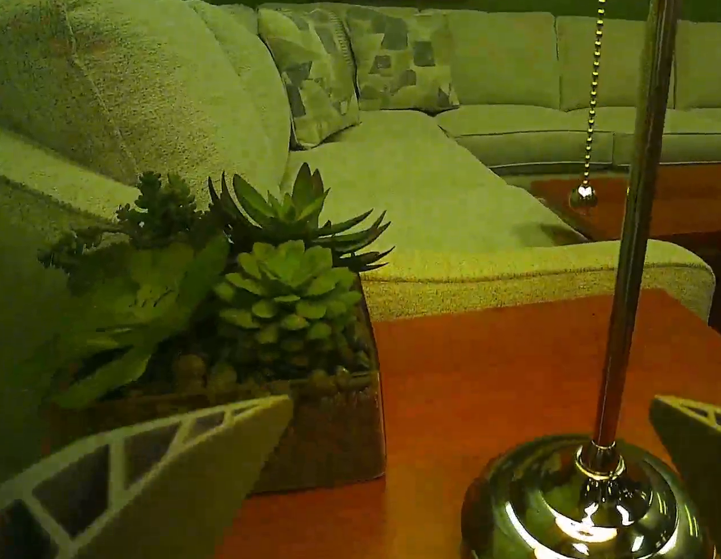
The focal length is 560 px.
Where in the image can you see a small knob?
(583,198)

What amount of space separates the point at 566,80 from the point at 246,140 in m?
1.93

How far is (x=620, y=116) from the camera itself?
219.0 centimetres

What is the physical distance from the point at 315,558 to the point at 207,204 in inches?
17.81

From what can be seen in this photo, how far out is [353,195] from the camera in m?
1.24

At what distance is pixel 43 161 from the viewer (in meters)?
0.55

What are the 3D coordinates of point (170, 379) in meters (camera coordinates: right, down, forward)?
(-0.109, 0.057, 0.332)

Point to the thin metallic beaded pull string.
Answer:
(596, 59)

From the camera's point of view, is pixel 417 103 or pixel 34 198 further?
pixel 417 103

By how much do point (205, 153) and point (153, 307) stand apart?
381 millimetres

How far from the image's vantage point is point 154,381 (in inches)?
13.04

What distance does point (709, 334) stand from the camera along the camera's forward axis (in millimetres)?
494

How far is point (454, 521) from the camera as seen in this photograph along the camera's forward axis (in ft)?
1.09

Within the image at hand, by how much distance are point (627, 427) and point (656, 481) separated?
108 mm

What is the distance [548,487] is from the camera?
29.7 cm

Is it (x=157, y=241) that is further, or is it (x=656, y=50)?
(x=157, y=241)

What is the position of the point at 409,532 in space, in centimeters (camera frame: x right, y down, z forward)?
(2.6, 15.1, 32.9)

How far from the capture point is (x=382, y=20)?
2.16 m

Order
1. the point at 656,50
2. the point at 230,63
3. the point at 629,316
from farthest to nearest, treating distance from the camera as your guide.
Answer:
the point at 230,63, the point at 629,316, the point at 656,50
